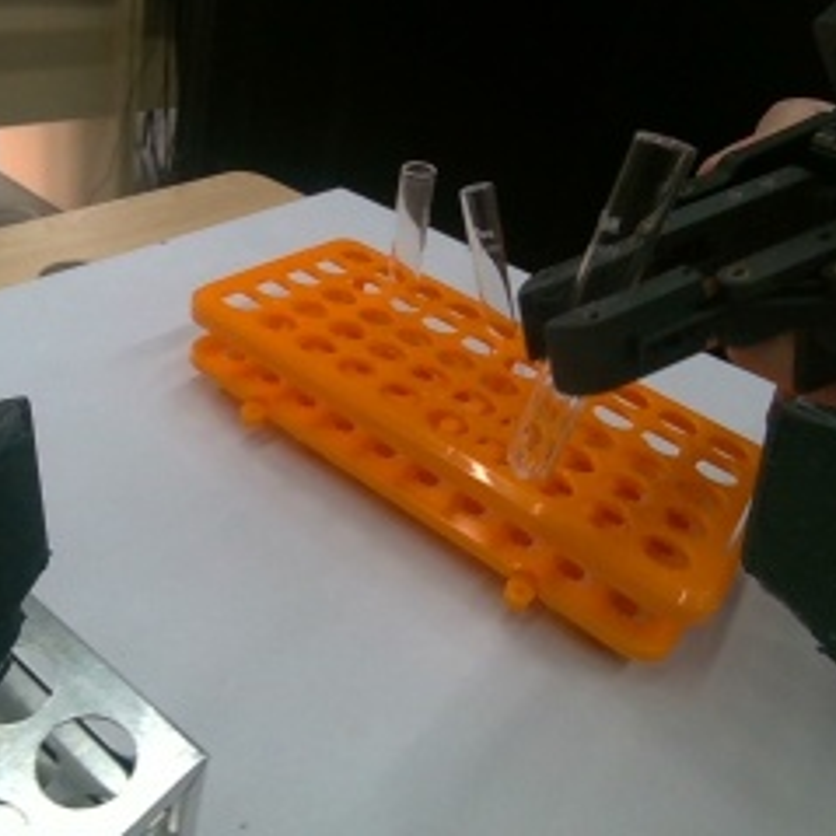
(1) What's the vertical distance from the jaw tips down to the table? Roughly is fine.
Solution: I'd estimate 15 centimetres.
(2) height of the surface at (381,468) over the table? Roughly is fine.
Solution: It's 2 centimetres up.
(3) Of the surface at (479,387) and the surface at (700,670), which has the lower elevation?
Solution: It's the surface at (700,670).
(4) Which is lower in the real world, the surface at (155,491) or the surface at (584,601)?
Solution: It's the surface at (155,491).
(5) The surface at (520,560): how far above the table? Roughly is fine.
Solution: Its height is 2 centimetres.
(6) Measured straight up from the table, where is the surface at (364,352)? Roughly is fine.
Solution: It's 5 centimetres up.
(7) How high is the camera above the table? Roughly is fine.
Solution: It's 22 centimetres up.
